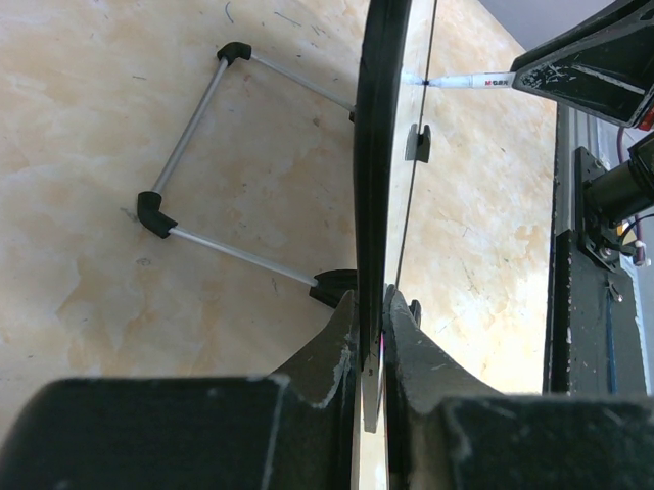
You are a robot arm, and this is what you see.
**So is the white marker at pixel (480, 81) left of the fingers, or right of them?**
right

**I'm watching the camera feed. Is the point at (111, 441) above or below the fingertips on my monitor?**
below

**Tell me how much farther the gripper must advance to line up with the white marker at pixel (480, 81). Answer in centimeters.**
20

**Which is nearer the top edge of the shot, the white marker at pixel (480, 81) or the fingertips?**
the white marker at pixel (480, 81)

